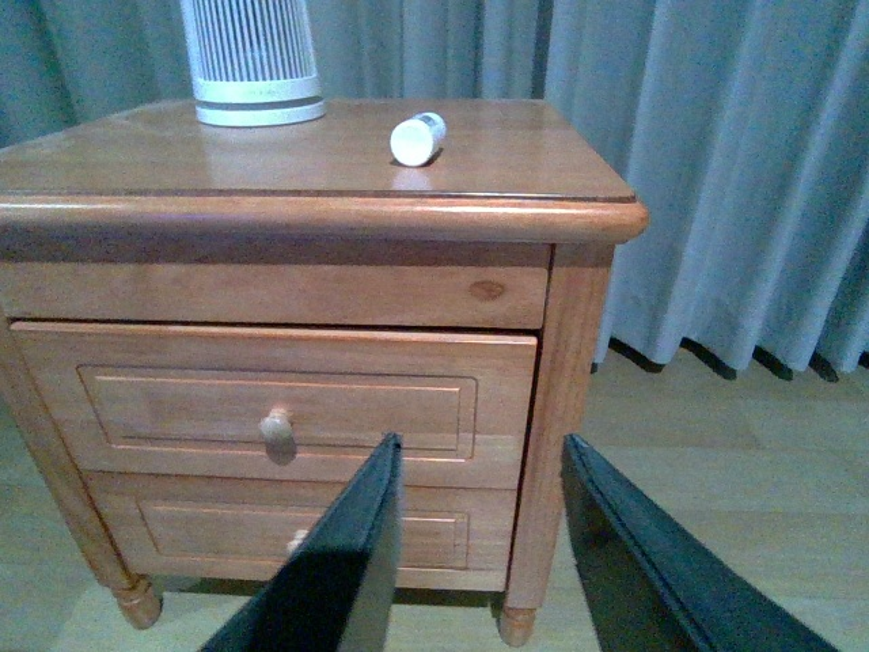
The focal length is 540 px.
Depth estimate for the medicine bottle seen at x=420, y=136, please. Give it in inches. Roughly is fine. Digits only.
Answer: 14
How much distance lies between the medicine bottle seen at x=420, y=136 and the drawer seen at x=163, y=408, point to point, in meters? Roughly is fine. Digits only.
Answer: 0.28
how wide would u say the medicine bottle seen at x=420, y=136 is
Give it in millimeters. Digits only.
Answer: 30
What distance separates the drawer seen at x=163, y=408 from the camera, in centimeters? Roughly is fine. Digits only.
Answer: 41
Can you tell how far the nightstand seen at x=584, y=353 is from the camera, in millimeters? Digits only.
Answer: 371
